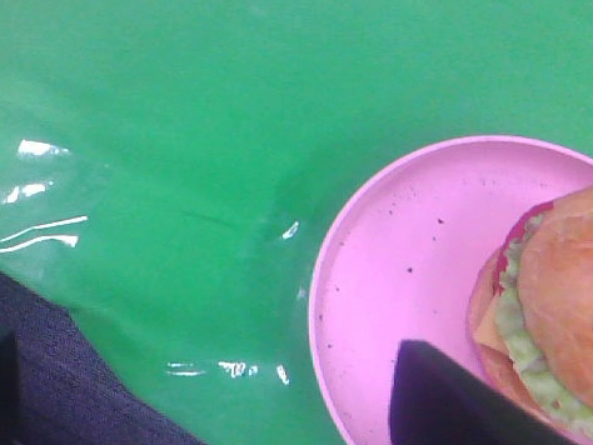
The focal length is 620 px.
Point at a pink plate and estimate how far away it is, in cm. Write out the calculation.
Position in the image: (399, 264)
Edge pixels: (337, 428), (510, 136)
Size in pixels = sqrt((510 - 337)^2 + (428 - 136)^2) = 339 px
Actual size ≈ 18.1 cm
Depth = focal length * actual size / size in pixels = 620 * 18.1 / 339 = 33.1 cm
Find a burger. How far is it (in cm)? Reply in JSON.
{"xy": [562, 314], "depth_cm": 26.5}
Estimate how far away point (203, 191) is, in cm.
36.6
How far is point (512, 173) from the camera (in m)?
0.361
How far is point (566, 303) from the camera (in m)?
0.264
